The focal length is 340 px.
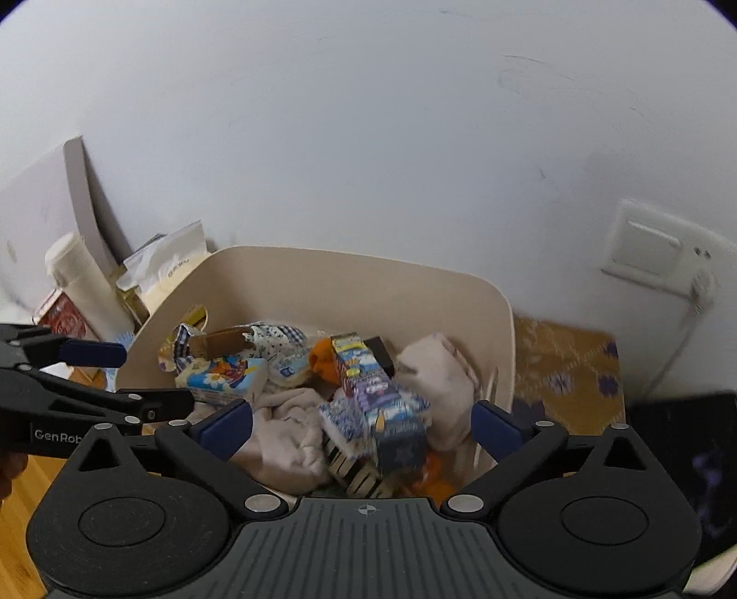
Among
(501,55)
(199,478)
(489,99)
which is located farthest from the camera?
(489,99)

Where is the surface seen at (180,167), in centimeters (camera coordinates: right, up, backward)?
(-26.1, 22.1, -40.2)

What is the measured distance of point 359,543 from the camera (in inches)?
1.89

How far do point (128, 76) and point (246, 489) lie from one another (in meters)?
0.542

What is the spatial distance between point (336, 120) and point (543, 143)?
0.202 m

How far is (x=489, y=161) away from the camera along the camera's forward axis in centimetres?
28.6

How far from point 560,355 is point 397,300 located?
20.2 cm

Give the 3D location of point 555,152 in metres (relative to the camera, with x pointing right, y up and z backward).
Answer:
(0.176, 0.157, -0.253)

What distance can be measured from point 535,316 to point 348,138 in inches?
11.92

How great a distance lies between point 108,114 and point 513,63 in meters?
0.564

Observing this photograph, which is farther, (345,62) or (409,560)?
(345,62)

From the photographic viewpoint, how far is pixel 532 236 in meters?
0.324

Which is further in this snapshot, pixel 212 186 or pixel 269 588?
pixel 212 186

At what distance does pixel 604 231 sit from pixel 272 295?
14.42 inches

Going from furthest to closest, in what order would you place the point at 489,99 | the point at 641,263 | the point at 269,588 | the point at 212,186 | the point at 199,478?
the point at 212,186
the point at 641,263
the point at 489,99
the point at 199,478
the point at 269,588

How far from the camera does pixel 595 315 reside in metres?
0.360

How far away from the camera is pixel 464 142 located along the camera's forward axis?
0.281 m

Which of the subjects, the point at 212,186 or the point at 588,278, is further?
the point at 212,186

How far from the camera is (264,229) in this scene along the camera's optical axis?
0.443 meters

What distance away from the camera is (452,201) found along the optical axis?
331mm

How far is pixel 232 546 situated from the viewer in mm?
44

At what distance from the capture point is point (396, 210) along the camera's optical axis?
361 millimetres

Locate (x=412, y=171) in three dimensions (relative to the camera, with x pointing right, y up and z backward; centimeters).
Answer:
(4.8, 15.3, -32.0)
